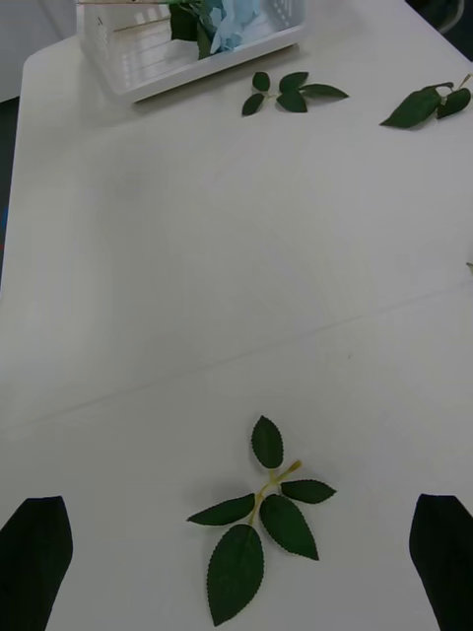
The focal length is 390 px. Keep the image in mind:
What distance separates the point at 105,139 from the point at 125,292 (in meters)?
0.329

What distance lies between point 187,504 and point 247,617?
9.8 centimetres

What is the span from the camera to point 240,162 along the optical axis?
1.802 ft

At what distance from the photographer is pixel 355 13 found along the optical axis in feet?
2.175

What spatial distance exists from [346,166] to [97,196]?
0.364m

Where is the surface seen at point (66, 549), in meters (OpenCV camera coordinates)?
(-0.041, 0.058, 0.096)

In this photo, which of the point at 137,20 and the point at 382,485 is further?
the point at 137,20

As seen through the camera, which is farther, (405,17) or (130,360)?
(405,17)

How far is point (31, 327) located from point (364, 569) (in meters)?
0.448

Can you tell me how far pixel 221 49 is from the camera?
0.614m

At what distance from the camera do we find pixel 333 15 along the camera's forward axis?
675mm

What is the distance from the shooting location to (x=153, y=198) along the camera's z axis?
55.5 cm

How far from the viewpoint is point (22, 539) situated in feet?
0.267

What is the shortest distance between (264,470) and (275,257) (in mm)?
236

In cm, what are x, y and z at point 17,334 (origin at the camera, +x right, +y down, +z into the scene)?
(-27.5, 2.3, 49.4)

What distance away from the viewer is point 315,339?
39.8 centimetres

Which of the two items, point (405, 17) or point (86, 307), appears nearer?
point (86, 307)

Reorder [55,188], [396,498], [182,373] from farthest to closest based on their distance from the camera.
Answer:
[55,188], [182,373], [396,498]

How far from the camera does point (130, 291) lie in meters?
0.484

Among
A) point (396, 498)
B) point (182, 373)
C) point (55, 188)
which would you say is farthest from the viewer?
point (55, 188)

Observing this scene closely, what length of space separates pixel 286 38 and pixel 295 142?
0.215 meters

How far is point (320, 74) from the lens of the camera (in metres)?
0.605

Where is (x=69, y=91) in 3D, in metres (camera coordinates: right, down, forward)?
(-0.322, -0.449, 0.762)
